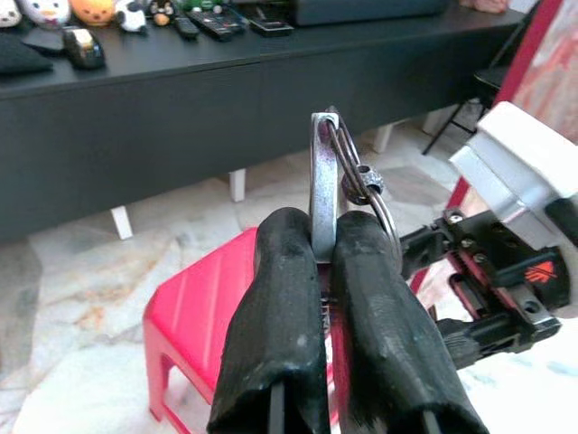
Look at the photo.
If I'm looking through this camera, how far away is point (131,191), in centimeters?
96.1
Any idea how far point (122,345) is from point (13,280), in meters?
0.386
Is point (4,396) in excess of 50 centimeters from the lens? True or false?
True
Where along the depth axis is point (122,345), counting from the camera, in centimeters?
93.6
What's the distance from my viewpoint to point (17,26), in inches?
34.0
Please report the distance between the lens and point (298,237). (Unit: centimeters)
8.3
